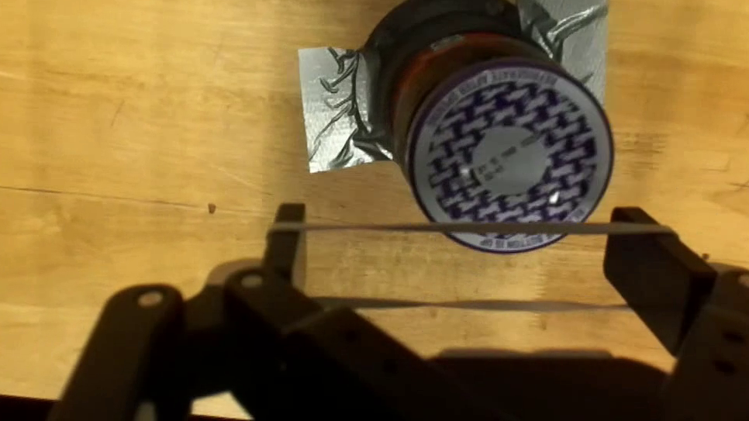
To grasp the purple-and-white lid, what opening width is needed?
A. 4.7 inches B. 2.5 inches
Answer: B
